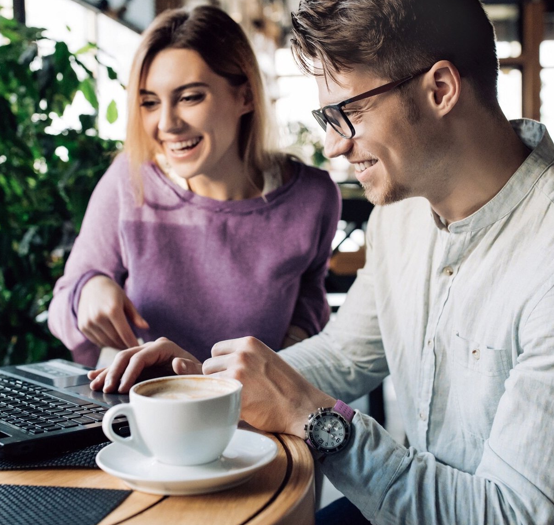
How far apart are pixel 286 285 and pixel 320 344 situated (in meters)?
0.35

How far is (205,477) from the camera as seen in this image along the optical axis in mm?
740

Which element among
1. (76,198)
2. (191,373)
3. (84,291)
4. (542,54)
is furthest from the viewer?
(542,54)

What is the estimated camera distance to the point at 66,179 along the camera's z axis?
77.7 inches

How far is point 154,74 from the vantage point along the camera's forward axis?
170 centimetres

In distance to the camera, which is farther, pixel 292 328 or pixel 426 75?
pixel 292 328

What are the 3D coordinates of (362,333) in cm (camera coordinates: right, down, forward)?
(15, 12, 138)

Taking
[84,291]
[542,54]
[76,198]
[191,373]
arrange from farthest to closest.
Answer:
1. [542,54]
2. [76,198]
3. [84,291]
4. [191,373]

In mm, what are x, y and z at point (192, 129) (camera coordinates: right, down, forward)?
(-185, -290, 1688)

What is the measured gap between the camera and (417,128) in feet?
3.67

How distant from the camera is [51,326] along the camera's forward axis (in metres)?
1.65

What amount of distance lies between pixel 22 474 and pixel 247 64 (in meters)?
1.21

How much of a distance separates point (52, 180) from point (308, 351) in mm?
1012

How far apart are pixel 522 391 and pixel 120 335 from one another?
2.53ft

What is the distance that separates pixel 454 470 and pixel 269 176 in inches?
39.7

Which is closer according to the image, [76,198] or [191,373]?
[191,373]

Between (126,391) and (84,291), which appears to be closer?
(126,391)

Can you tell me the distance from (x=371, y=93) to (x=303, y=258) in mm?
651

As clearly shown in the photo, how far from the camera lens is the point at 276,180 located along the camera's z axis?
1770mm

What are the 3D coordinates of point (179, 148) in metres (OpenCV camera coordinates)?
(-0.22, -0.25, 1.71)

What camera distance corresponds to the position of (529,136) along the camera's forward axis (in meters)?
1.15

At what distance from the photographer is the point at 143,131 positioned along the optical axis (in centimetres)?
177

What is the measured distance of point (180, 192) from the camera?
175 centimetres
